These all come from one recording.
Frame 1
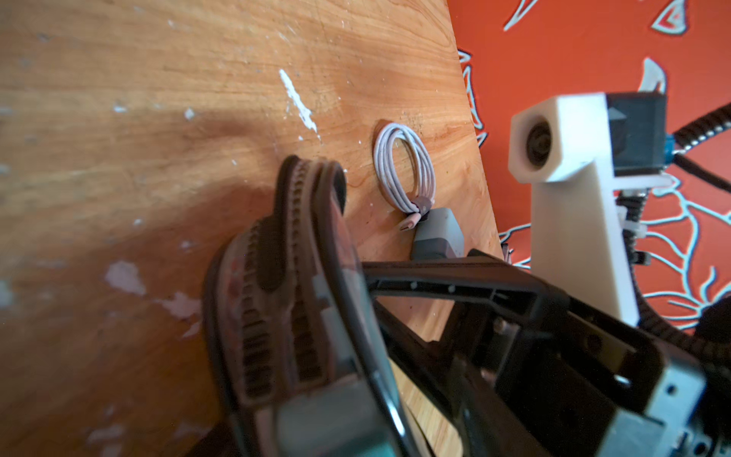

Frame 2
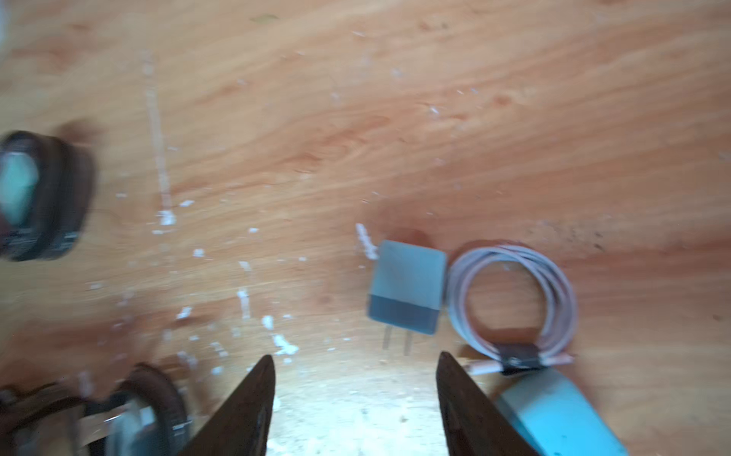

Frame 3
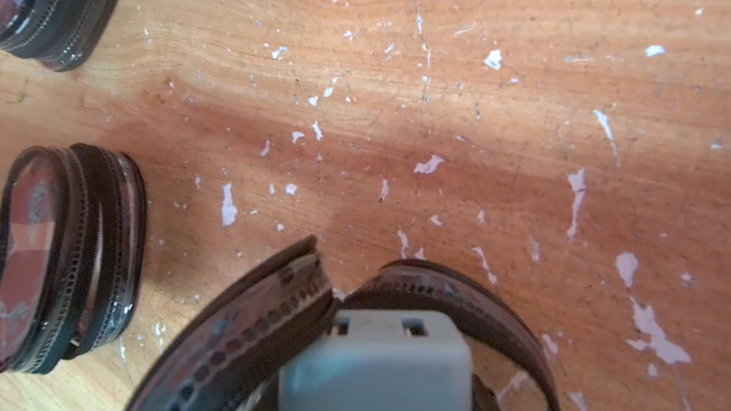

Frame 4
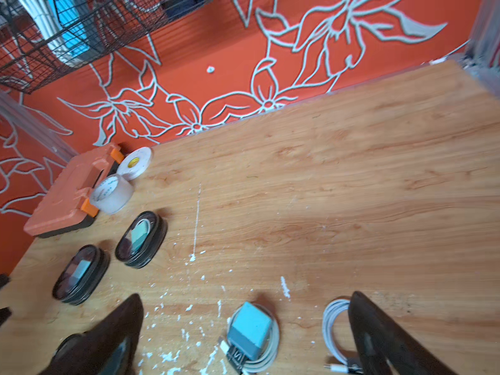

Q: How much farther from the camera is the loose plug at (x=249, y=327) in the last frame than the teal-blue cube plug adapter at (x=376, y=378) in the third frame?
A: 7.2 in.
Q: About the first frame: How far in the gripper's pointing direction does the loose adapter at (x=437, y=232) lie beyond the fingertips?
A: 3.7 in.
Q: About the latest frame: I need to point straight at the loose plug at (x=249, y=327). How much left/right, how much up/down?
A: Right by 0.0 in and down by 6.8 in.
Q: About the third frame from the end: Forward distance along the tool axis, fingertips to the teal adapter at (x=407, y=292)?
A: 2.1 in.
